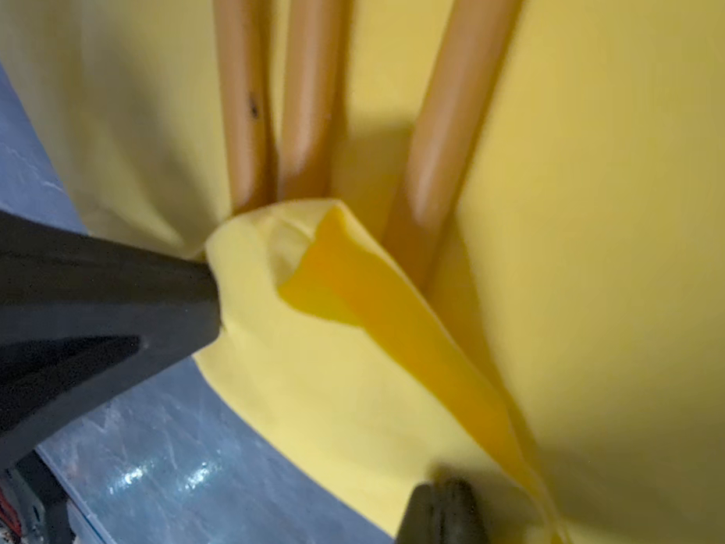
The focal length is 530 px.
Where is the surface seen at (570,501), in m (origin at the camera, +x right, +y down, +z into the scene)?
(0.032, 0.032, 0.079)

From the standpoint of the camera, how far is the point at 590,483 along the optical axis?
76 millimetres

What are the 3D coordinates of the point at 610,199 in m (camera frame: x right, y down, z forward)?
(0.029, -0.008, 0.058)

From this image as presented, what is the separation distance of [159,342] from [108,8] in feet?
0.214

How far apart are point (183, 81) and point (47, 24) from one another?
0.051m

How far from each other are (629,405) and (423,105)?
0.046 meters

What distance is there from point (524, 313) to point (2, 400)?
4.15 inches

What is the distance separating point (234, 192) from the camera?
0.100 metres

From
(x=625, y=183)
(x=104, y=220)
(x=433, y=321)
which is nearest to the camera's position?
(x=625, y=183)

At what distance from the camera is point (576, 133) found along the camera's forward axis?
0.057 m

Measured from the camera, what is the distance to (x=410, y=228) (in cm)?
7.6

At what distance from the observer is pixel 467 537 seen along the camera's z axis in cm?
8.1

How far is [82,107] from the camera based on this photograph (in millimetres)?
135

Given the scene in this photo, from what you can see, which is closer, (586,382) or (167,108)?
(586,382)

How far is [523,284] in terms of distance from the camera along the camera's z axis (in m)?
0.071

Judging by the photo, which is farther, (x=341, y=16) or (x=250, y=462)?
(x=250, y=462)

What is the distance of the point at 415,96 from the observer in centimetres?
7.1

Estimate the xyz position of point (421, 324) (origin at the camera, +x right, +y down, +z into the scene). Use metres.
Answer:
(0.009, 0.007, 0.077)

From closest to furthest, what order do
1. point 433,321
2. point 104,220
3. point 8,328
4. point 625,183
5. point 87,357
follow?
point 625,183 < point 433,321 < point 8,328 < point 87,357 < point 104,220

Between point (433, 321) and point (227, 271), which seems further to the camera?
point (227, 271)

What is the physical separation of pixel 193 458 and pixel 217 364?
0.189ft

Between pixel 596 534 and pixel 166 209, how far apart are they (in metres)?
0.105

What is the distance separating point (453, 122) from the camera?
0.064m
